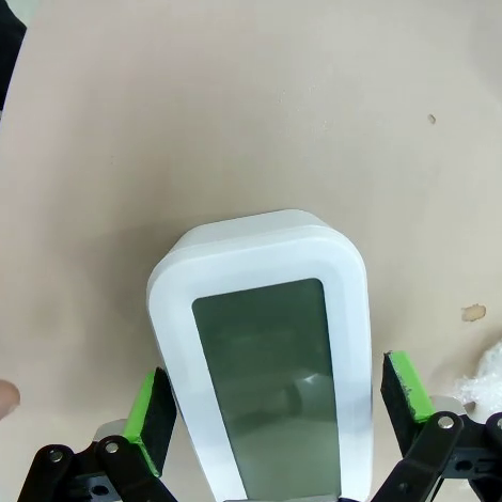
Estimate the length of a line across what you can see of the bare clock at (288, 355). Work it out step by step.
Real size ≈ 6.8 cm
Endpoints: (164, 358), (370, 354)
Apparent size = √((370 - 164)² + (358 - 354)²) = 206 px
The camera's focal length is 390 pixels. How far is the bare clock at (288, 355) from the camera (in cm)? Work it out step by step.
Depth = focal length · real size / apparent size = 390 · 6.8 / 206 = 12.9 cm
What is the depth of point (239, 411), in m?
0.128
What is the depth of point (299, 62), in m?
0.137
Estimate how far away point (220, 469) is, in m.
0.137
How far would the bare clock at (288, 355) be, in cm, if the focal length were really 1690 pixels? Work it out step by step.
Depth = focal length · real size / apparent size = 1690 · 6.8 / 206 = 55.8 cm
